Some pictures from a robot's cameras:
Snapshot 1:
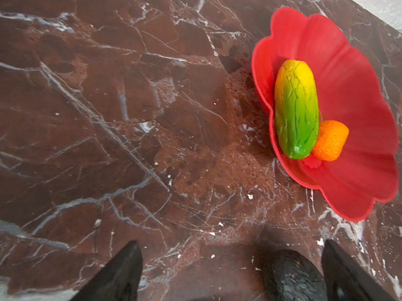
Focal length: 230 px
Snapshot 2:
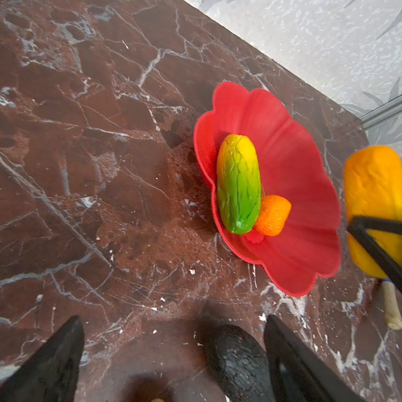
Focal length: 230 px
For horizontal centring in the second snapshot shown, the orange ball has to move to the left.
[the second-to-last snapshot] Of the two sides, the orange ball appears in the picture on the right.
